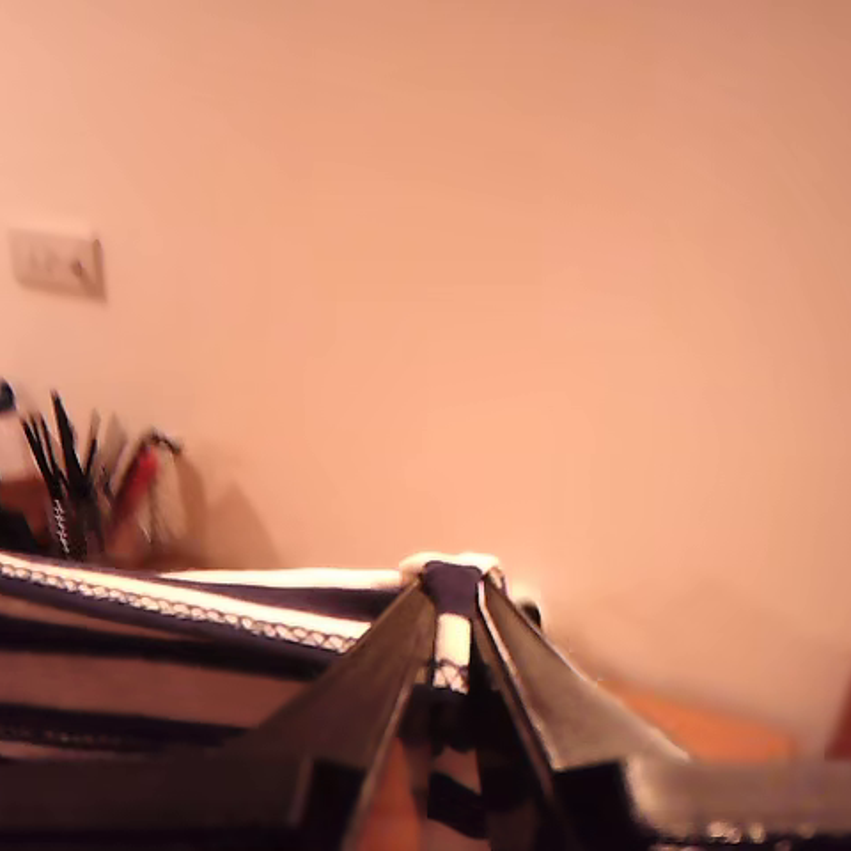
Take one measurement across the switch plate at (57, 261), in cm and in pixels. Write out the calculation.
Real size ~ 8.6 cm
Edge pixels: (54, 293), (61, 233)
Size in the image = sqrt((61 - 54)**2 + (293 - 233)**2) = 60 px
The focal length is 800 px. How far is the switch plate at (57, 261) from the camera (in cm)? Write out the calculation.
Depth = focal length * real size / size in the image = 800 * 8.6 / 60 = 114.7 cm
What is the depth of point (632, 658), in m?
1.017
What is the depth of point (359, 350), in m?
0.999
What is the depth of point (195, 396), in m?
1.119
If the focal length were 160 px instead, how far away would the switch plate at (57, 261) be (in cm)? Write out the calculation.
Depth = focal length * real size / size in the image = 160 * 8.6 / 60 = 22.9 cm
